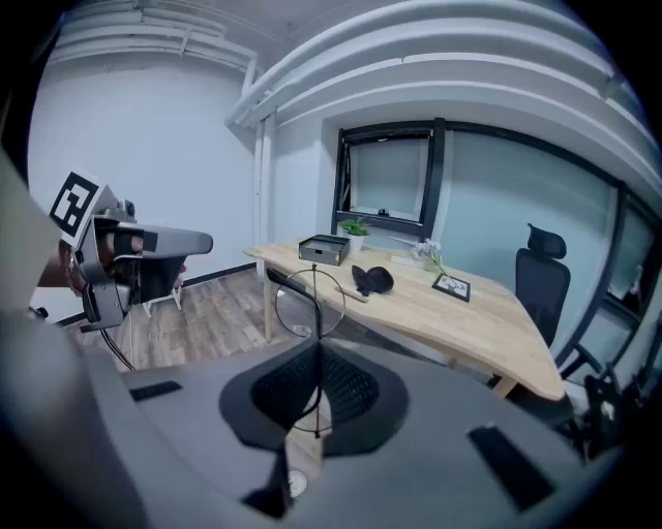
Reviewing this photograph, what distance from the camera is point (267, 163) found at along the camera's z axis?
1480 mm

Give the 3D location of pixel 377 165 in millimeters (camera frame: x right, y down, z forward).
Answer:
(519, -956, 1337)

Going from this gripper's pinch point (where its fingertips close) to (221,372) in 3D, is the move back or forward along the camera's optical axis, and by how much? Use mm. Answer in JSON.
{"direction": "back", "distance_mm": 53}

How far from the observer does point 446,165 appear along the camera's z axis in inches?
35.71

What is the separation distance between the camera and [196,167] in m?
1.301

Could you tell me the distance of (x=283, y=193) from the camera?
5.463 feet

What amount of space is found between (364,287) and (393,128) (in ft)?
4.606

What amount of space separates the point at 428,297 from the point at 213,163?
7.581ft

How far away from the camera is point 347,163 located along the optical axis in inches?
56.11

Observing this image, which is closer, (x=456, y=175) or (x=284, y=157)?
(x=456, y=175)

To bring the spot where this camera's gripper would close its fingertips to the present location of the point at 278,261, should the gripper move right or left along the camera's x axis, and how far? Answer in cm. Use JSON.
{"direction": "left", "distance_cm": 19.8}

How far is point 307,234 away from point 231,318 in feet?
3.596

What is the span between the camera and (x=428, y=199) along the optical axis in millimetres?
1002

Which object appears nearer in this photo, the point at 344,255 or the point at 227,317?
the point at 344,255

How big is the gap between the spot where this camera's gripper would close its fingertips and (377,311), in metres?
0.346

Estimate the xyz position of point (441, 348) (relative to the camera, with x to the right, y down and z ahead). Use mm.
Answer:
(290, 211, 306)

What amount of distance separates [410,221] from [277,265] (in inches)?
45.88

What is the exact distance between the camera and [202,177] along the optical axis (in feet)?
4.563

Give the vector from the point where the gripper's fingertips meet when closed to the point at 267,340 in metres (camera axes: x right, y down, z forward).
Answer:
(-0.425, 0.538, 0.986)

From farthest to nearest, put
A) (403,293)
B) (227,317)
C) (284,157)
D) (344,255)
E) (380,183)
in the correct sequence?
(284,157) > (380,183) > (227,317) > (344,255) > (403,293)

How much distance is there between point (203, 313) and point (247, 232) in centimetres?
122.0

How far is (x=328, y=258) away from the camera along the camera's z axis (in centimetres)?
69.2

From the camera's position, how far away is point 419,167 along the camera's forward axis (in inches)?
43.64

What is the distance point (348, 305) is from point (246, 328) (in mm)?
1139

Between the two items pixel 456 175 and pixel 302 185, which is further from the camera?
pixel 302 185

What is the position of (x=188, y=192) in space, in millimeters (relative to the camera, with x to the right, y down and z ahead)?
(-1512, -797, 1339)

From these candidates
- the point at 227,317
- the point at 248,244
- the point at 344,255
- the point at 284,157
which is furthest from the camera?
the point at 248,244
